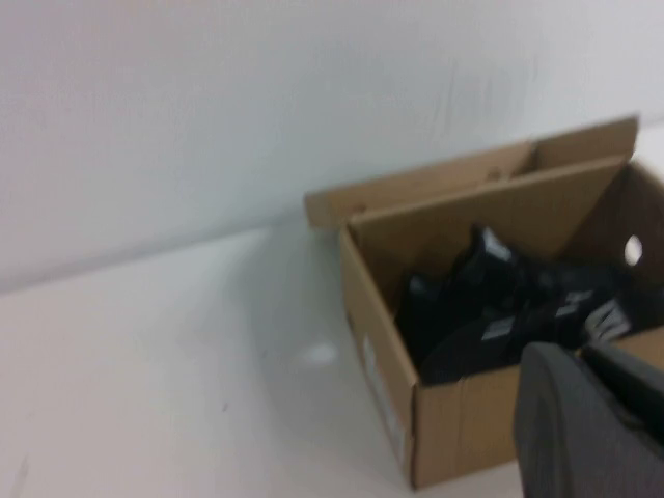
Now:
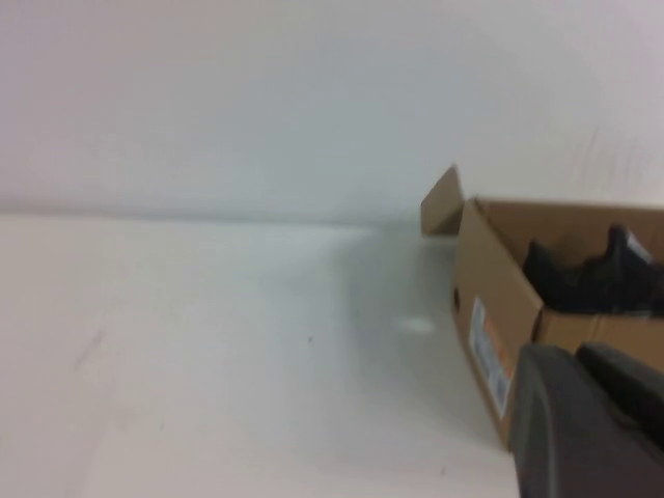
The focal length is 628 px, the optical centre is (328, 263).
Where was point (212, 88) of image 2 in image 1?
[58, 148]
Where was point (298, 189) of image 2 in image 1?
[178, 214]
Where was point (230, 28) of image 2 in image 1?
[58, 88]
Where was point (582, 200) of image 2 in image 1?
[448, 154]
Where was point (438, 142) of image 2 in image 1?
[302, 139]
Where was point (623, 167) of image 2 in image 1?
[478, 116]
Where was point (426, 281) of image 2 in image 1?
[323, 287]
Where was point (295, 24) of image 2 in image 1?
[125, 68]
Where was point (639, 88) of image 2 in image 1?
[478, 44]
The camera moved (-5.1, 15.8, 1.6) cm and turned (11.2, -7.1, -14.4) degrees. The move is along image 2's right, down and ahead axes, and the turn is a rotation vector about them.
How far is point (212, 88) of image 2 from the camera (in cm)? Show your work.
Match in image 1: (58, 148)
Lens distortion: small
With the camera's turn undone = (58, 148) rotated by (-11.2, 7.1, 14.4) degrees = (170, 223)
Parallax in y = 223 − 88 = 135 px
Pixels from centre = 223 − 263 = -40 px
Depth = (focal length × move down − pixels from centre × move ahead) / parallax = (628 × 15.8 − (-40) × 1.6) / 135 = (9922.4 − (-64)) / 135 = 9986.4 / 135 = 74.0 cm
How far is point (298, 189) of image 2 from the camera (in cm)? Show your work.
Match in image 1: (178, 214)
Lens distortion: small
With the camera's turn undone = (178, 214) rotated by (-11.2, 7.1, 14.4) degrees = (259, 310)
Parallax in y = 310 − 189 = 121 px
Pixels from centre = 310 − 263 = 47 px
Depth = (focal length × move down − pixels from centre × move ahead) / parallax = (628 × 15.8 − 47 × 1.6) / 121 = (9922.4 − 75.2) / 121 = 9847.2 / 121 = 81.4 cm
